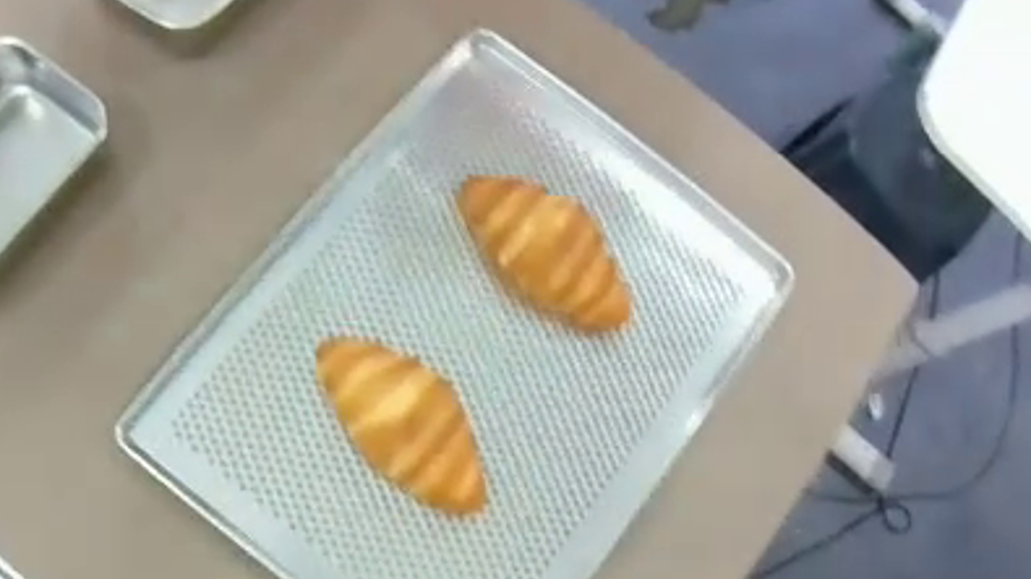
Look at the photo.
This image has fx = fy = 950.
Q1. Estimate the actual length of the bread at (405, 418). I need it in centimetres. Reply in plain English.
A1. At its longest, the bread at (405, 418) measures roughly 12.9 cm.

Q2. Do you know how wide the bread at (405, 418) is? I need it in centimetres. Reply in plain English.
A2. To grasp the bread at (405, 418), the gripper must open about 6.7 cm.

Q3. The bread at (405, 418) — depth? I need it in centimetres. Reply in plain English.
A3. In this image, the depth of the bread at (405, 418) is roughly 58.0 cm.

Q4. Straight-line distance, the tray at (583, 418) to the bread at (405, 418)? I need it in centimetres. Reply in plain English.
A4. Taking depth into account, the tray at (583, 418) and the bread at (405, 418) are 13.7 cm apart.

